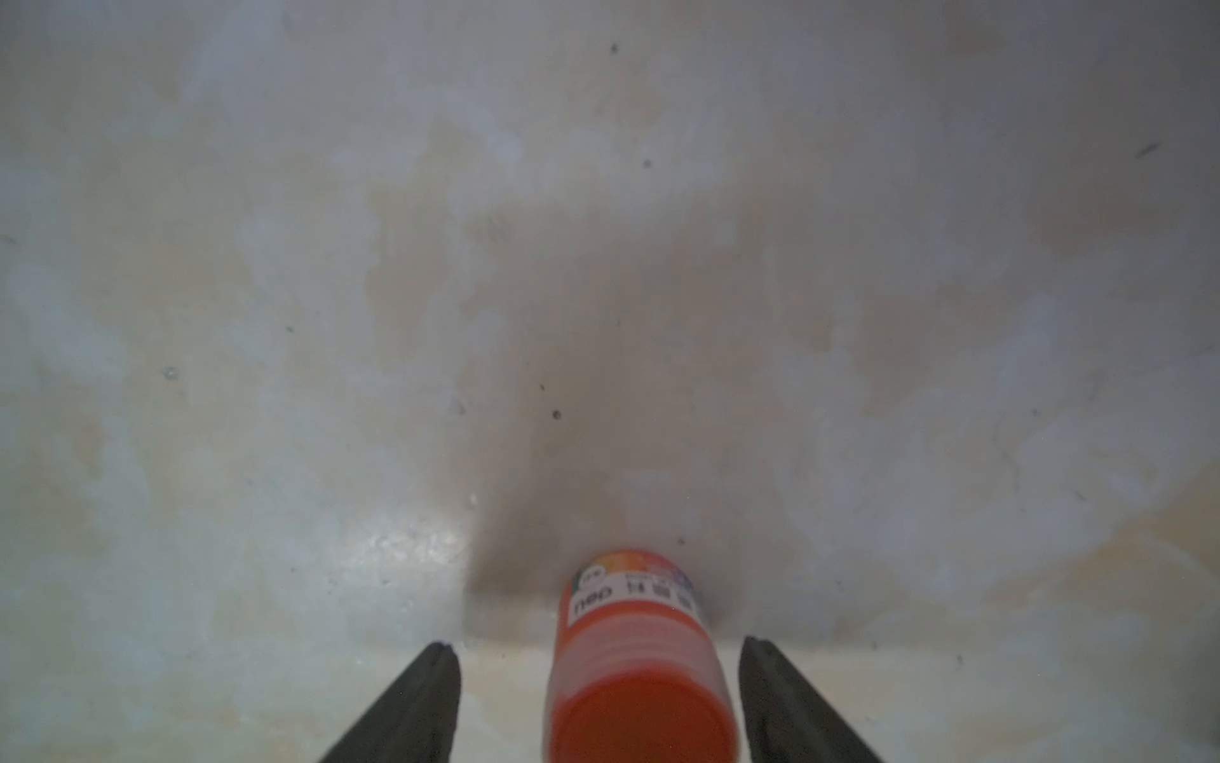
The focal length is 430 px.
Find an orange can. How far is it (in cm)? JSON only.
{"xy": [637, 692], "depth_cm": 7.2}
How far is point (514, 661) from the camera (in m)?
0.11
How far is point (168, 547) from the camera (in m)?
0.10
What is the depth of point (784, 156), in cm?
8.2
